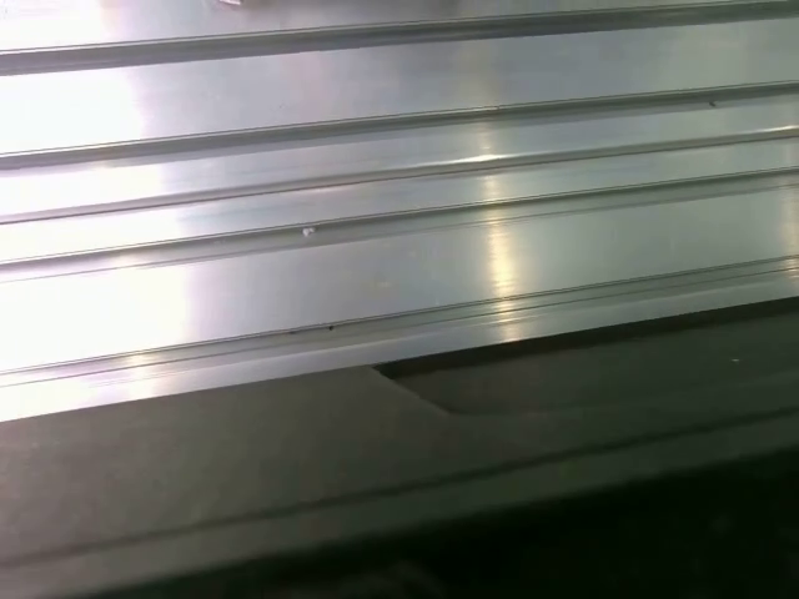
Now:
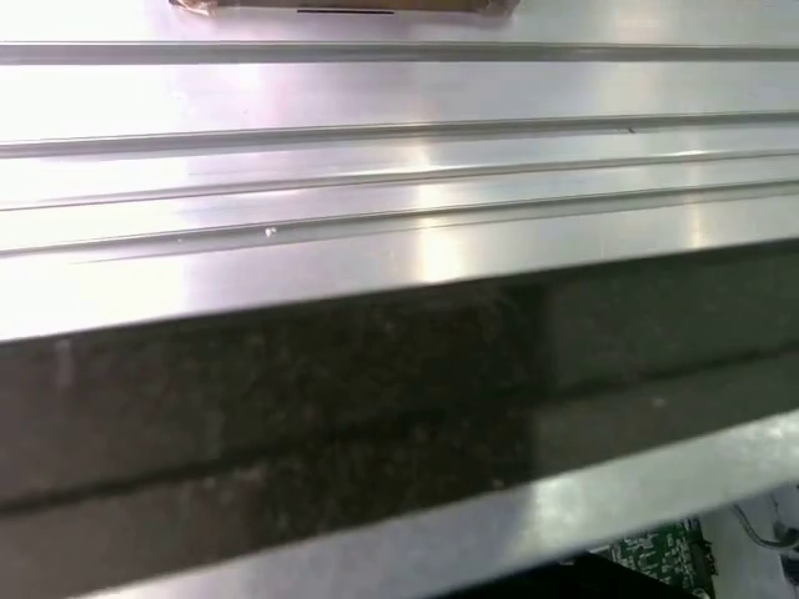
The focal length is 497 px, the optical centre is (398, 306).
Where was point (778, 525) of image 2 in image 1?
out of view
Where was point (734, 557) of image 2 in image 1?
out of view
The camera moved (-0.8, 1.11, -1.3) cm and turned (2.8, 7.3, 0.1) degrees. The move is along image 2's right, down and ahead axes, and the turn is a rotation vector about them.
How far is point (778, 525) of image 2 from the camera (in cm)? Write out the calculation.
In image 1: out of view, so can't triangulate
Depth ~ 22.8 cm
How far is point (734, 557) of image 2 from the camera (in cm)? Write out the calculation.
In image 1: out of view, so can't triangulate
Depth ~ 22.0 cm
